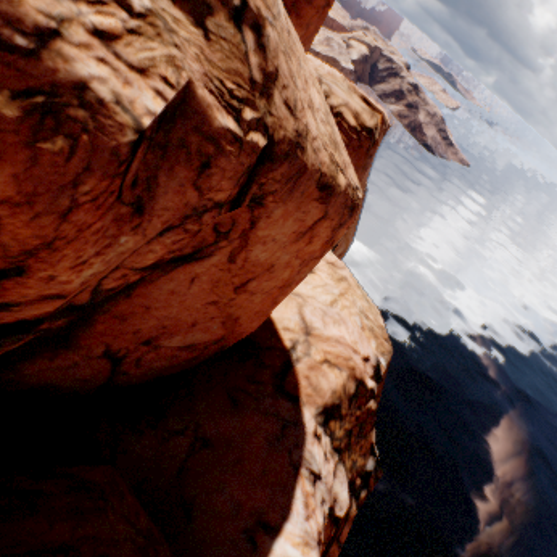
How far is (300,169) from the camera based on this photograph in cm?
1325

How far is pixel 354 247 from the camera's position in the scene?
215 feet

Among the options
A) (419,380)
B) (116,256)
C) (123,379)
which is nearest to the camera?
(116,256)

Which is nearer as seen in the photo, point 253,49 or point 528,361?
point 253,49

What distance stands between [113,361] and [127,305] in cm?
243

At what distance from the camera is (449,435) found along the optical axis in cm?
5037

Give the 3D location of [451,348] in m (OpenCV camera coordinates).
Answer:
(21.29, 8.24, 62.37)

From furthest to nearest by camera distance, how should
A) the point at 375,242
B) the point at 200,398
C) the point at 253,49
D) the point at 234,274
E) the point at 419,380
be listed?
the point at 375,242 > the point at 419,380 > the point at 200,398 > the point at 234,274 > the point at 253,49

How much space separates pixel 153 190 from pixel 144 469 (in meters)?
10.5

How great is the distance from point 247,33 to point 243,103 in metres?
1.58

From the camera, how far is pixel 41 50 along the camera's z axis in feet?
21.5

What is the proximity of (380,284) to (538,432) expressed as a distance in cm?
2538

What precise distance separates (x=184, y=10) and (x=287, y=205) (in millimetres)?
5847

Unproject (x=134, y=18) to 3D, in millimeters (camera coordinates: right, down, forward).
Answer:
(-2231, -4095, 7874)

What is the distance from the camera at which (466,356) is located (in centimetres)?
6315

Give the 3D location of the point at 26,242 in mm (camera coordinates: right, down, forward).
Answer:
(-3404, -551, 7409)

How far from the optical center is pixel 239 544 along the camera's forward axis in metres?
16.3

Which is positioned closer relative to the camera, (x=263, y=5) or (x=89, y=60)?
(x=89, y=60)

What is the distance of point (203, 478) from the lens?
17289 millimetres

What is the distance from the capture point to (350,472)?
2088 centimetres

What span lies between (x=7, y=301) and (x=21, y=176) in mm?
2785

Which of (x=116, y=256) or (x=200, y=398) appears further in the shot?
(x=200, y=398)

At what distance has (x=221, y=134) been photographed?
9.49 m
